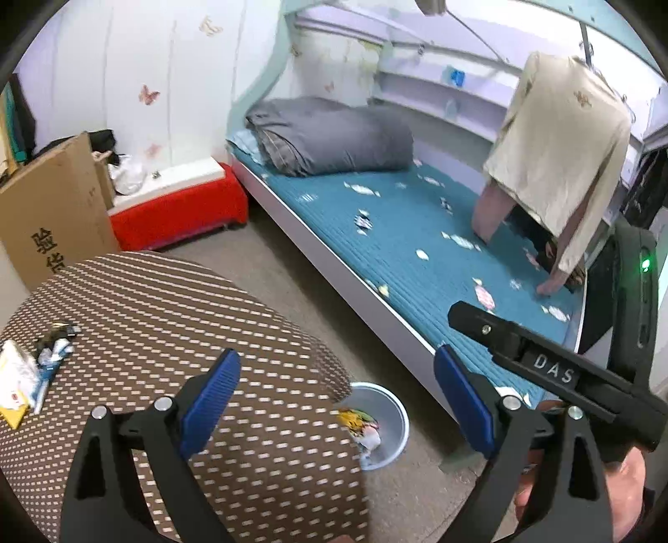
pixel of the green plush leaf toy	Green plush leaf toy not visible
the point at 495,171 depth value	68 cm
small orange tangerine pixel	No small orange tangerine in this image
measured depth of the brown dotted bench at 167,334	21 cm
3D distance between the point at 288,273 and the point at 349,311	37 cm
